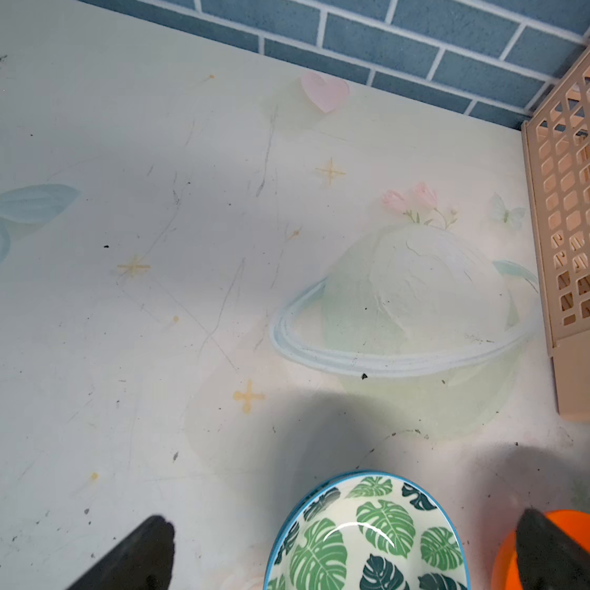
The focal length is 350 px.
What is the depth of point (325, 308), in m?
0.310
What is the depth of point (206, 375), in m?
0.274
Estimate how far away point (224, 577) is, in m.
0.241
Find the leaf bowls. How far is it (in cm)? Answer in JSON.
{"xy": [368, 547], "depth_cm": 24.5}
